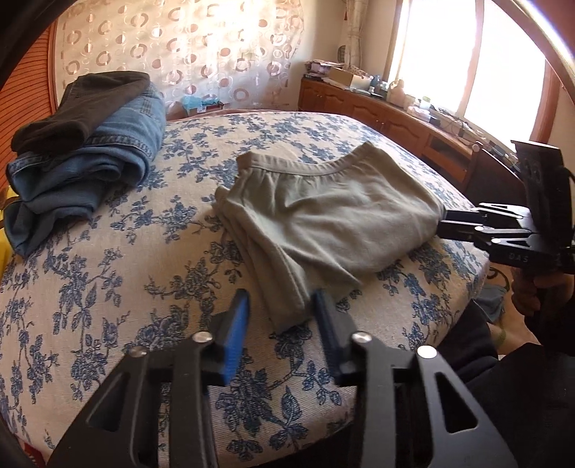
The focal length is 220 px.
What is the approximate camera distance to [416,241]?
16.3cm

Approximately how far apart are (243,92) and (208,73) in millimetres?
389

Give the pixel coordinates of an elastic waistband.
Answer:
(312, 169)

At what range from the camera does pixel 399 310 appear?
136mm

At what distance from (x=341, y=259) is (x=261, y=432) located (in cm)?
11.0

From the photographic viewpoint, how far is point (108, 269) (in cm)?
12.6

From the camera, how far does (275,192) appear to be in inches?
6.41

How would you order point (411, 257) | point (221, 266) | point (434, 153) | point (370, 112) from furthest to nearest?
point (370, 112)
point (434, 153)
point (411, 257)
point (221, 266)

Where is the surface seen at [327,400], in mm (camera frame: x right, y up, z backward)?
(23, -82, -93)

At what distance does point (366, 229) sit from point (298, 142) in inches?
8.08

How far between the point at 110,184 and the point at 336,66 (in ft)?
7.32

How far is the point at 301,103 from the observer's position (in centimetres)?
197.8

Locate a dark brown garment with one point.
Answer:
[83, 104]

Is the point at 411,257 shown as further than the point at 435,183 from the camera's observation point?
No

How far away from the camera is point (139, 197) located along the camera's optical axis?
7.33 inches

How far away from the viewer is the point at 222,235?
16.4 centimetres

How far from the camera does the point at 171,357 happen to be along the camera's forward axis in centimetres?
6.7

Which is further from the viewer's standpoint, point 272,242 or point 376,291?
point 376,291

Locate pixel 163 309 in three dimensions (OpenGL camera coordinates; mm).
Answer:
(-72, -40, -117)
